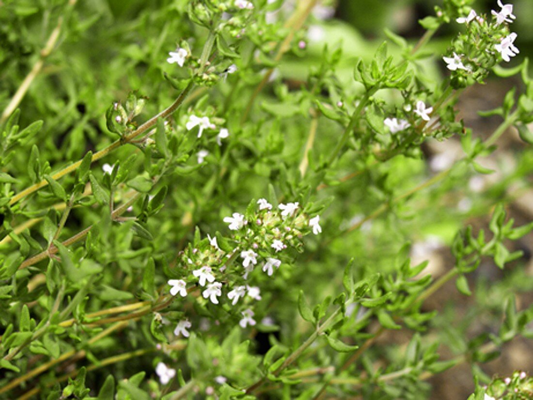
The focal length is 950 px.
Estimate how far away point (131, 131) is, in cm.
23.2
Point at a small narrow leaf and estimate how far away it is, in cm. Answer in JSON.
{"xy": [161, 138], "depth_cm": 21.9}
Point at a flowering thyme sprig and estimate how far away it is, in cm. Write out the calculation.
Pixel: (241, 257)
Endpoints: (174, 330), (302, 210)
Span in the image = √((302 - 174)² + (330 - 210)²) = 175 px
Real span ≈ 4.2 cm
Distance = focal length × real span / span in the image = 950 × 4.2 / 175 = 22.8 cm
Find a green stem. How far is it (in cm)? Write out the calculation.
Pixel: (129, 136)
Endpoints: (10, 205), (213, 42)
Span in the image = √((213 - 10)² + (205 - 42)²) = 260 px
Real span ≈ 6.3 cm
Distance = focal length × real span / span in the image = 950 × 6.3 / 260 = 23.0 cm
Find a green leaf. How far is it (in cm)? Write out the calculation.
Pixel: (281, 109)
Endpoints: (261, 107), (299, 111)
Span in the image = √((299 - 261)² + (111 - 107)²) = 38 px
Real span ≈ 1.2 cm
Distance = focal length × real span / span in the image = 950 × 1.2 / 38 = 30.0 cm
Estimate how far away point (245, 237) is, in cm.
22.0
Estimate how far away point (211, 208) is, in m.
0.29
